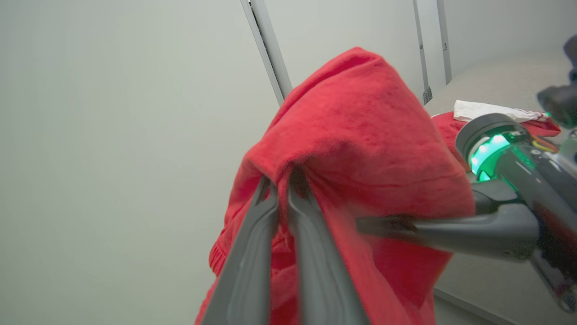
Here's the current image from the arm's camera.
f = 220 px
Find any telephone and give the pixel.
I can't see the telephone here.
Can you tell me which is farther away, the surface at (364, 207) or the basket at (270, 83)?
I don't see the basket anywhere in the frame.
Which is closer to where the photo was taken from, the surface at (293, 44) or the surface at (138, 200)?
The surface at (138, 200).
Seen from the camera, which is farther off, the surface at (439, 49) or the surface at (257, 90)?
The surface at (439, 49).
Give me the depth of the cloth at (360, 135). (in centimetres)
9.4 centimetres.
